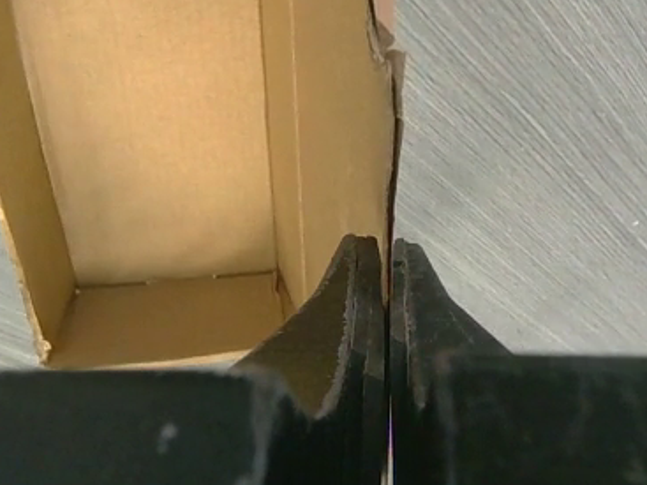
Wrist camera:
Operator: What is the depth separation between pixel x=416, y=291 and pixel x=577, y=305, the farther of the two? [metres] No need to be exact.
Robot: 0.33 metres
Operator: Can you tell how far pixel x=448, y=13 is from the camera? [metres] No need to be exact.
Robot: 0.30 metres
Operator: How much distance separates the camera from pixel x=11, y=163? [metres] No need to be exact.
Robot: 0.25 metres
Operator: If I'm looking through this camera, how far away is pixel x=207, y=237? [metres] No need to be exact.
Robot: 0.32 metres
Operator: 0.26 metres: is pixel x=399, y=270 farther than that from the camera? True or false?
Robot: False
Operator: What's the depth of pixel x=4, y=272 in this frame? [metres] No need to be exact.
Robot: 0.32 metres
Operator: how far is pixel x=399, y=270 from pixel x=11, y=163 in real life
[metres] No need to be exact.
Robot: 0.18 metres
